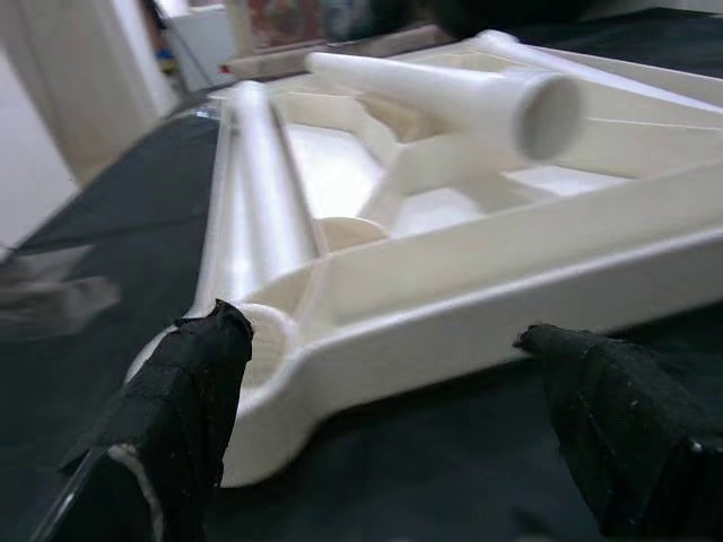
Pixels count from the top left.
Which is nearer to the camera, would you say: the point at (51, 304) or the point at (58, 221)?
[a] the point at (58, 221)
[b] the point at (51, 304)
Answer: [b]
Is the camera more than 50 cm away from the point at (134, 283)?
[a] No
[b] Yes
Answer: [a]
Compare the depth of the point at (339, 142) and the point at (206, 491). Which is farther?
[a] the point at (206, 491)
[b] the point at (339, 142)
Answer: [b]
Find how much deeper the point at (313, 349) is than the point at (184, 352) in this image.
[a] 2.3 cm
[b] 3.7 cm
[c] 5.9 cm
Answer: [c]
Could you tell me how far apart the point at (58, 221) and the point at (206, 491) really are?
[a] 58.9 cm
[b] 23.7 cm
[c] 37.4 cm
[d] 15.0 cm
Answer: [c]
